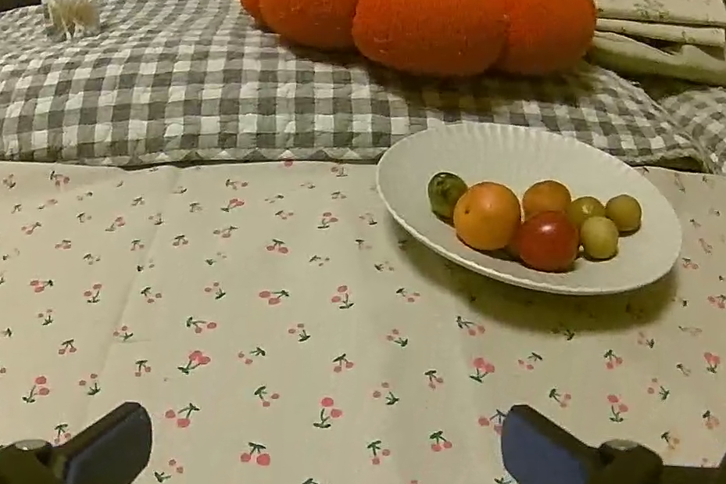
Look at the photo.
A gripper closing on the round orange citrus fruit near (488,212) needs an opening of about 3.9 cm.
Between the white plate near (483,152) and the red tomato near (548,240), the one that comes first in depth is the red tomato.
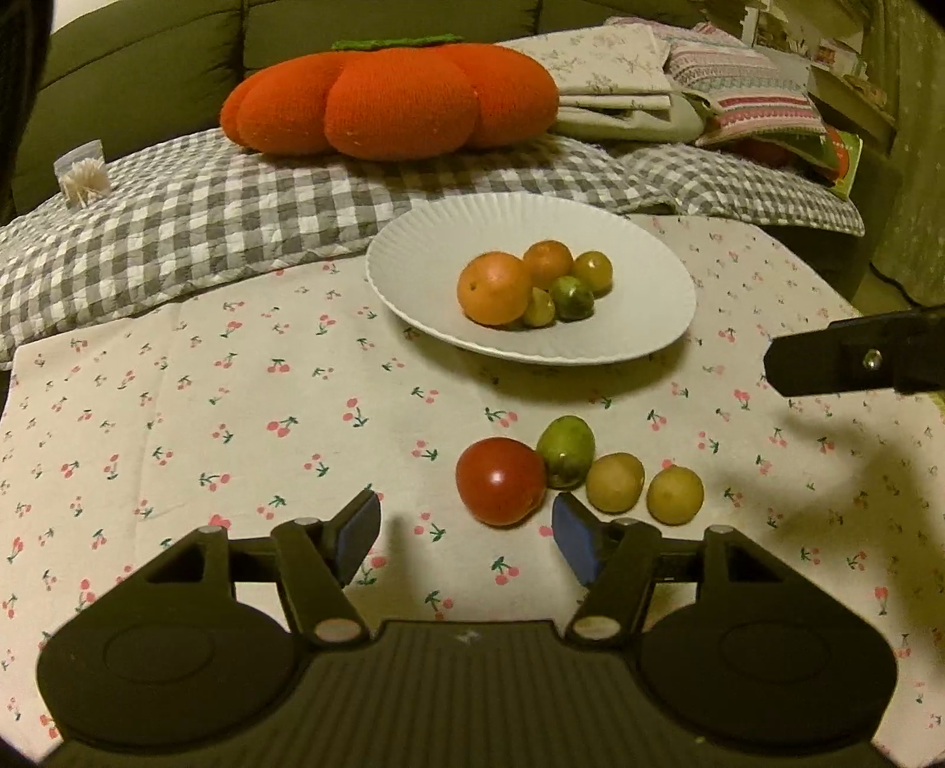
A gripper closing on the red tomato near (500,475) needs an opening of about 3.7 cm.
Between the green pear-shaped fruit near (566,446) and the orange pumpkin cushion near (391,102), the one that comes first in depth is the green pear-shaped fruit.
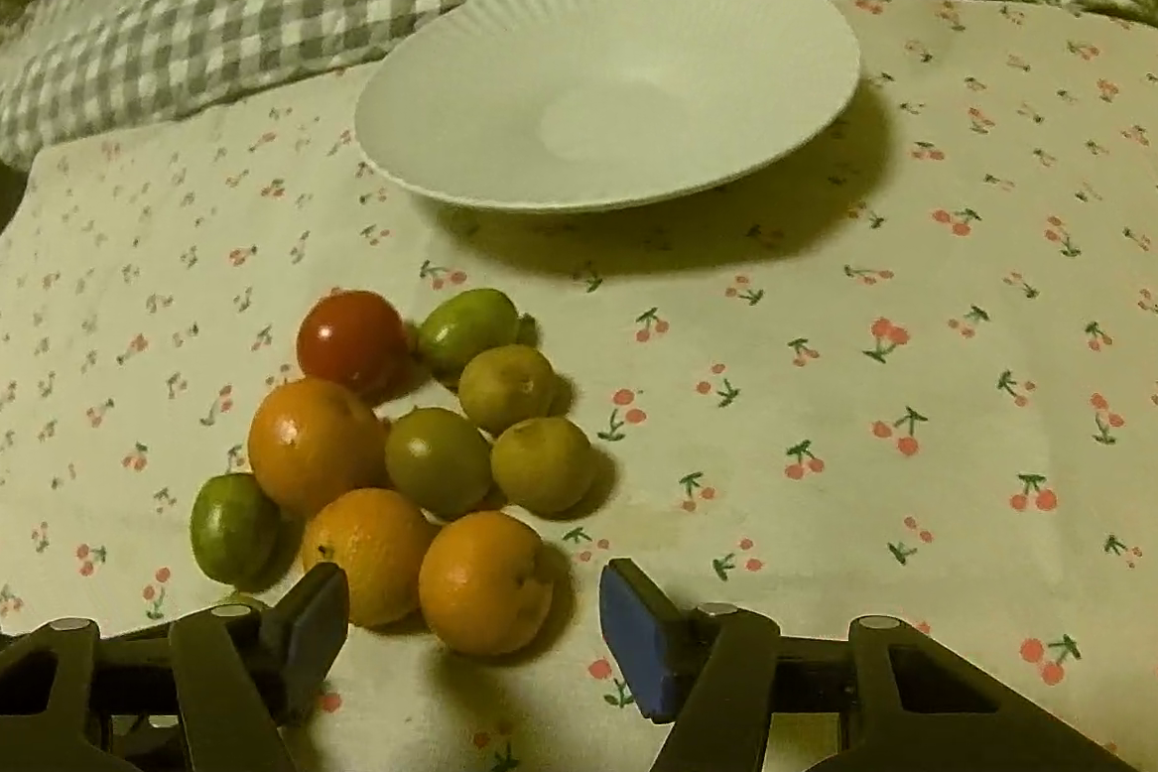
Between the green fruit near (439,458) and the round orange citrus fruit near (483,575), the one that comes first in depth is the round orange citrus fruit.
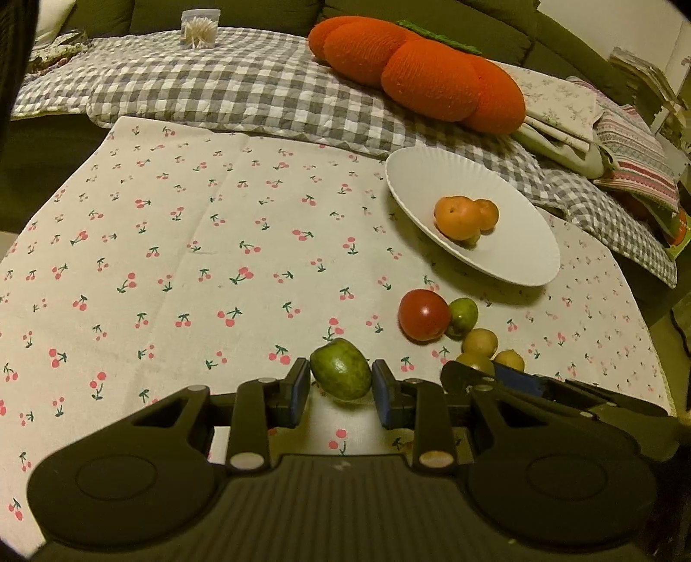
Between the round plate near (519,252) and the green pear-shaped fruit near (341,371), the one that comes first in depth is the green pear-shaped fruit.
